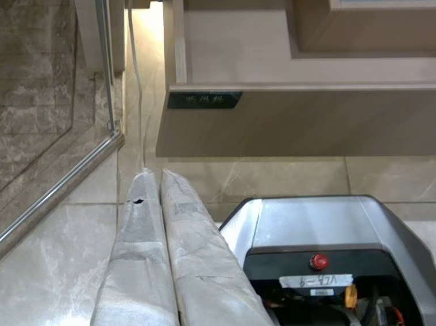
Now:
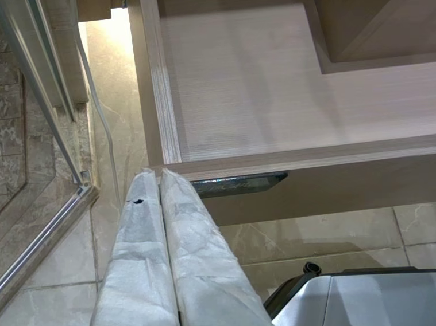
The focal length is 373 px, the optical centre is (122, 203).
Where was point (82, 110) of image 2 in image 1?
[119, 77]
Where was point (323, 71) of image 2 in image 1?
[293, 57]
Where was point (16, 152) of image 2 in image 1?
[66, 103]
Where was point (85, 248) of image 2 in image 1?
[110, 179]
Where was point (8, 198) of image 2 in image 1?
[57, 136]
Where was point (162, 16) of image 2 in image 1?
[186, 9]
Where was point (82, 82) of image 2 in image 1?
[123, 55]
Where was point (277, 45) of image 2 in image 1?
[263, 36]
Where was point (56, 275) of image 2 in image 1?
[87, 196]
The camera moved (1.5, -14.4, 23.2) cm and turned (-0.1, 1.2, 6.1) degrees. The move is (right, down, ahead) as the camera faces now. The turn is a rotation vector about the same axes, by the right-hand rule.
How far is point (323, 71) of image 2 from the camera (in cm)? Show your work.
Match in image 1: (293, 57)
Lens distortion: small
Corrected for the turn = (293, 57) rotated by (0.1, -1.2, -6.1) degrees = (267, 41)
Shift in x = 267 - 323 = -56 px
Pixels from centre = 267 - 122 = 145 px
Depth = (focal length · move right - pixels from centre · move ahead) / shift = (373 · 1.5 - 145 · 23.2) / (-56) = (559.5 - 3364) / (-56) = -2804.5 / (-56) = 50.1 cm
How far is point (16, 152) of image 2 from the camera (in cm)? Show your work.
Match in image 1: (66, 103)
Lens distortion: small
Corrected for the turn = (66, 103) rotated by (0.1, -1.2, -6.1) degrees = (48, 109)
Shift in y = 109 - 152 = -43 px
Pixels from centre = 109 - 203 = -94 px
Depth = (focal length · move down - pixels from centre · move ahead) / shift = (373 · (-14.4) - (-94) · 23.2) / (-43) = (-5371.2 - (-2180.8)) / (-43) = -3190.4 / (-43) = 74.2 cm
